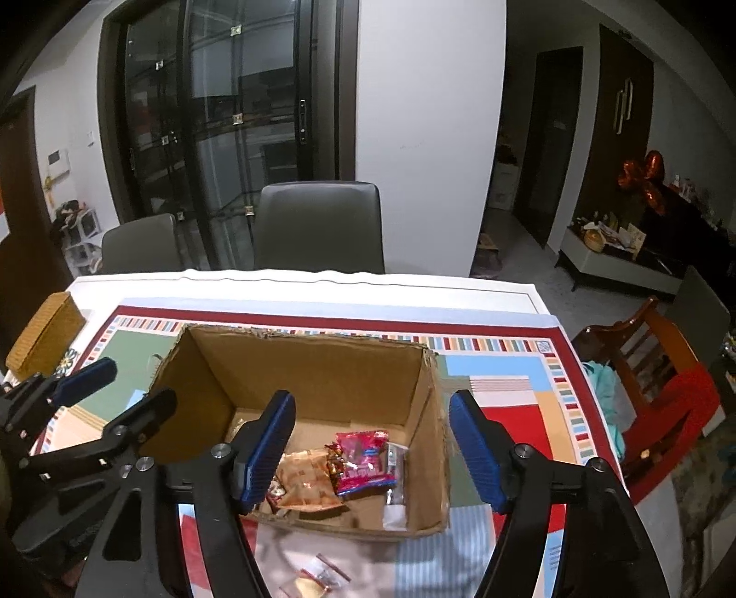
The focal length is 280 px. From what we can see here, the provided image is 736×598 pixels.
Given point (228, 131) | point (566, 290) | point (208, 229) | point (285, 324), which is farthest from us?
point (566, 290)

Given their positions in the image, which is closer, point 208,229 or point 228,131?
point 228,131

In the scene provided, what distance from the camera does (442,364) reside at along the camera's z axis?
15.75 inches

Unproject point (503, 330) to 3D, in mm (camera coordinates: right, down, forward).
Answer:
(227, 24, 455)

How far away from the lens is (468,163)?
1030mm

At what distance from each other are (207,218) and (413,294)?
1.429 m

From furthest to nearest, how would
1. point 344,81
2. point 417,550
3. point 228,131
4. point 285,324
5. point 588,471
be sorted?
point 228,131, point 344,81, point 285,324, point 417,550, point 588,471

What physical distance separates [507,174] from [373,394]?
133.11 inches

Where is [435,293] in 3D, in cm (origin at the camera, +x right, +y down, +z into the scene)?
(11.9, -4.5, 52.8)

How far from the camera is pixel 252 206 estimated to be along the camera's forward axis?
1335mm

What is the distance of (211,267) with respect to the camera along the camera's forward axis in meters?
1.556

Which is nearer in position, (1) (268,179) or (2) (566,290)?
(1) (268,179)

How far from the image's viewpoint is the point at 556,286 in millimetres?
1860

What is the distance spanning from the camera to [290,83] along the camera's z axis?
2.957ft

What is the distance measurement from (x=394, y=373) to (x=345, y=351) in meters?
0.050

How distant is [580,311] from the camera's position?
1.645 metres

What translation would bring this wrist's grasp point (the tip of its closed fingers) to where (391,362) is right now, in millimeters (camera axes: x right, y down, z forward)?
(15, 3, 110)

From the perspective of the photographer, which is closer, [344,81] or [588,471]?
[588,471]

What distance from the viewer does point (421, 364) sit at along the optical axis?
237 millimetres

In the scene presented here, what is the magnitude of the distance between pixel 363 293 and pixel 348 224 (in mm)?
323

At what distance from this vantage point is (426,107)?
884mm

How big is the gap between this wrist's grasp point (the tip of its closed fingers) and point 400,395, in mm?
152

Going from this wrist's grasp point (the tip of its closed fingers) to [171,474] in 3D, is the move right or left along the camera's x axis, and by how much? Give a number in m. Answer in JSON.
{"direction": "left", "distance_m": 0.060}

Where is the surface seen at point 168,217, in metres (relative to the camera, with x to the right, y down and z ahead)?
(-0.576, -0.281, 0.613)

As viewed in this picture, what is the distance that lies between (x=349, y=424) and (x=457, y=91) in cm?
119.1

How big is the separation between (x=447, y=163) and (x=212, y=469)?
124.9 cm

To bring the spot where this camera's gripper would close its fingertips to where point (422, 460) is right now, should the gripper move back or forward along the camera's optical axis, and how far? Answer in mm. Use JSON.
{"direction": "forward", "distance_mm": 80}
